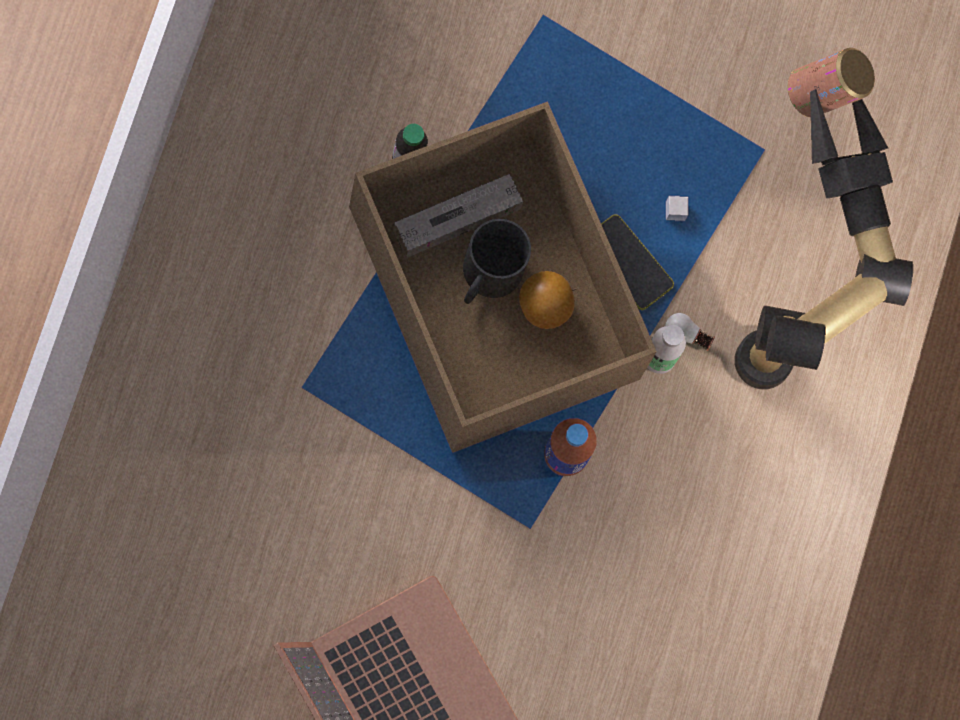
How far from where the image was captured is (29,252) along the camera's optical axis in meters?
5.646

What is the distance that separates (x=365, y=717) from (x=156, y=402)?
0.550 meters

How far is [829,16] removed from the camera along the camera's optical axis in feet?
16.471

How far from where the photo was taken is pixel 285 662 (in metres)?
4.514

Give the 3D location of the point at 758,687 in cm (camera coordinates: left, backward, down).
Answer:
(-40.2, -475.9, 47.3)

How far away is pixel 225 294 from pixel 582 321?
52.6 centimetres

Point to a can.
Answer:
[832, 81]

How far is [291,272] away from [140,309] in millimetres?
228

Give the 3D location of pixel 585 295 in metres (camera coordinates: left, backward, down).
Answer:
(-0.156, -4.872, -0.095)

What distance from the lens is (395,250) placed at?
191.41 inches

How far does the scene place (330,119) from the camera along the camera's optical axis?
16.099 feet

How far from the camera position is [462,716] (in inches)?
184.93

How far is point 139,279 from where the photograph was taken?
4.821 m

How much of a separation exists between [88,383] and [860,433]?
113.5cm

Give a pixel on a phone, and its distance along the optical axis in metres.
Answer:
(636, 264), 4.885 metres

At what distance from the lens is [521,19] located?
4.973m
